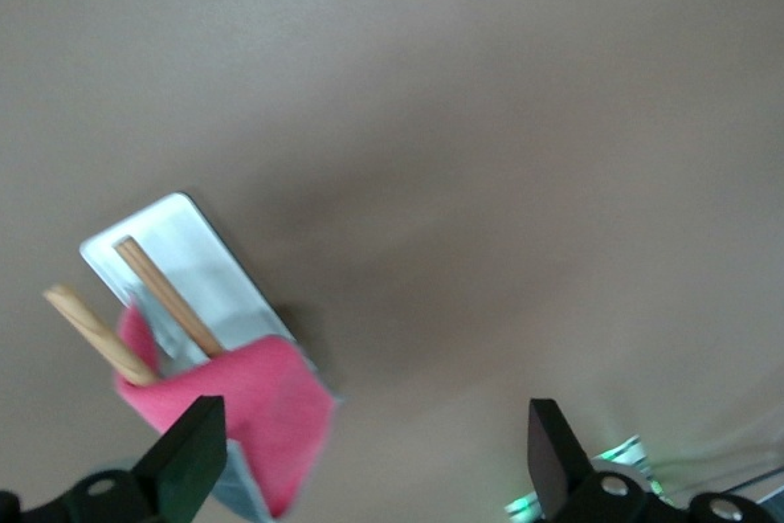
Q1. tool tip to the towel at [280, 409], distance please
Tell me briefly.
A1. 30.7 cm away.

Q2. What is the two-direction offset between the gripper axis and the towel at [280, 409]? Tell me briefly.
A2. It's 10.2 cm to the left and 13.0 cm down.

